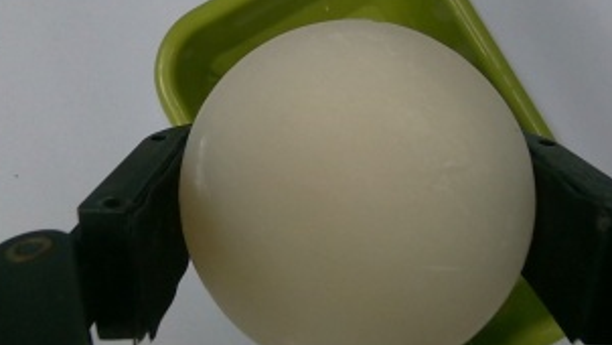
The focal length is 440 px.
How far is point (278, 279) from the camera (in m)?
0.07
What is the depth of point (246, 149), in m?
0.07
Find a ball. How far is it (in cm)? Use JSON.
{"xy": [357, 183], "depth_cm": 7.1}
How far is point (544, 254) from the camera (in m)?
0.08
